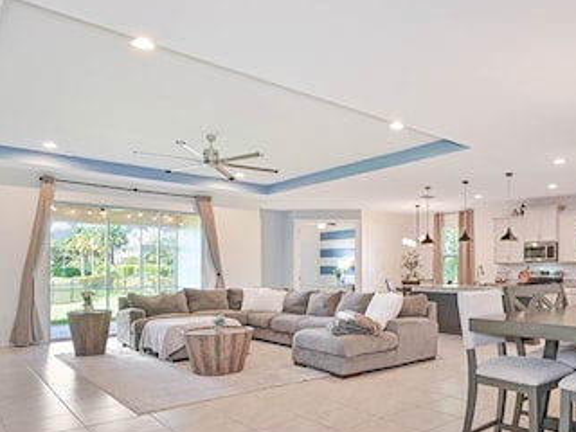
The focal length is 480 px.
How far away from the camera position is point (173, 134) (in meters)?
6.34

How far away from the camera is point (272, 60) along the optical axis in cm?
366

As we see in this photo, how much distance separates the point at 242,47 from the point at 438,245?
9595 millimetres

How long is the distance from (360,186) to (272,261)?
3404 millimetres

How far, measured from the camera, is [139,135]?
6.52 m

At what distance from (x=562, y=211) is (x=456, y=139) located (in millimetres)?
5102

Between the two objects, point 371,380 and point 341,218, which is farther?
point 341,218

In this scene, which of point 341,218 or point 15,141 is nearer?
point 15,141

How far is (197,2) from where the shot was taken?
3.03 metres

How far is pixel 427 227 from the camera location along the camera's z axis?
1257cm

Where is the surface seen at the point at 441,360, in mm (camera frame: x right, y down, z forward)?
(1961, 1840, 5625)

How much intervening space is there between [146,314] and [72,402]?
10.8ft

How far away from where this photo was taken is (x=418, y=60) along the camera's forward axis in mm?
3488

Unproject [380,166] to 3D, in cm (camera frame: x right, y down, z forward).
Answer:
(144, -73, 718)

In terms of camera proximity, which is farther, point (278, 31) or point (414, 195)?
point (414, 195)

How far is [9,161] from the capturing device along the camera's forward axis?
25.2 ft

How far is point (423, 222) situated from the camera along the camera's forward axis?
1264 centimetres

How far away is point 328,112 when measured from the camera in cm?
526

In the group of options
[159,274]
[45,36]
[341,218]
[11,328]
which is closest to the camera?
[45,36]

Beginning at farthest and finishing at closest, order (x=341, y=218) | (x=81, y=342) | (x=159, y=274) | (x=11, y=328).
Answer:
1. (x=341, y=218)
2. (x=159, y=274)
3. (x=11, y=328)
4. (x=81, y=342)

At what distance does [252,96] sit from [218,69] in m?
0.62

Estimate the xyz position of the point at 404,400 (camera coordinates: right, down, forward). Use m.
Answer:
(1.03, 1.64, 3.93)

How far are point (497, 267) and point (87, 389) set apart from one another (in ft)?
28.7
